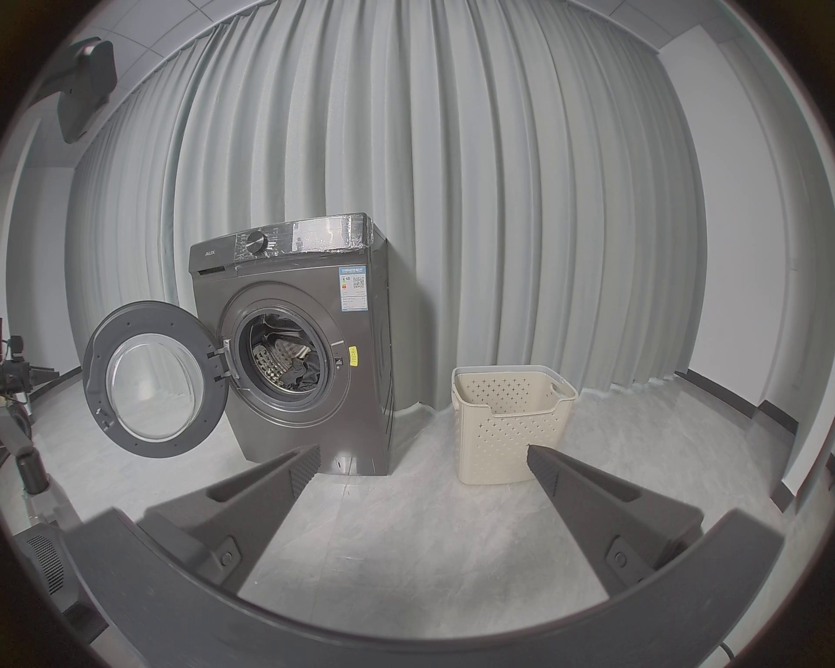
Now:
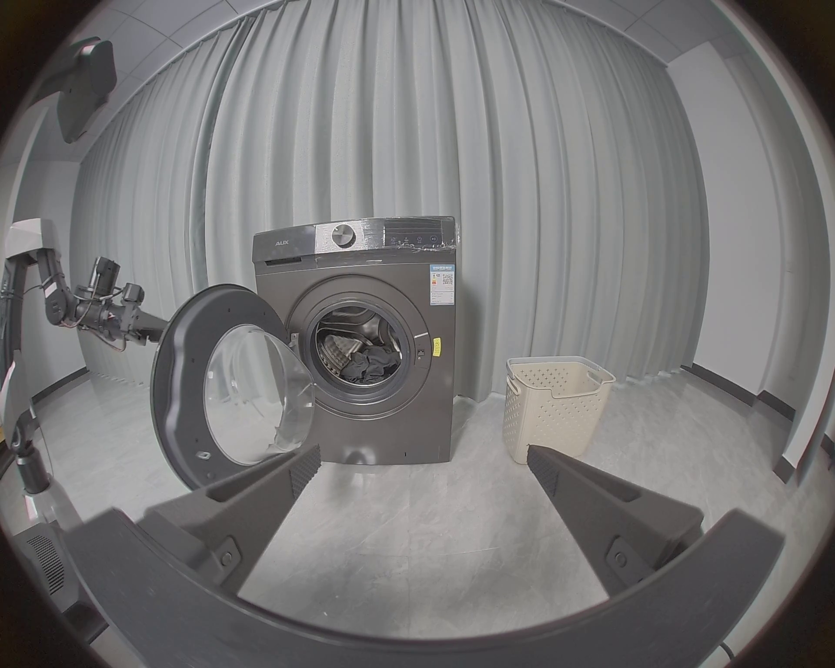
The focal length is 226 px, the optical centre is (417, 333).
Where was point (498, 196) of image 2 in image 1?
[454, 189]
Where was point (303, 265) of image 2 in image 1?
[227, 274]
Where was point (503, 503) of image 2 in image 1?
[434, 527]
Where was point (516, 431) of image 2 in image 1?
[459, 449]
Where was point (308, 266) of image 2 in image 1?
[231, 275]
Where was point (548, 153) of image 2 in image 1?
[512, 140]
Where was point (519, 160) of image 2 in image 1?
[478, 149]
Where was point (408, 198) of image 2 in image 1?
[357, 197]
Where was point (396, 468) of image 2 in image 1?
[332, 477]
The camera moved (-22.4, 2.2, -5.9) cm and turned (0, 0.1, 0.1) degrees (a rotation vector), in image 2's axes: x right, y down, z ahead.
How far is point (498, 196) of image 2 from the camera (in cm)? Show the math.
Match in image 1: (454, 189)
Lens distortion: too large to triangulate
Depth ≈ 92.3 cm
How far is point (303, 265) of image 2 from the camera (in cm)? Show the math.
Match in image 1: (227, 274)
Lens distortion: too large to triangulate
Depth ≈ 56.9 cm
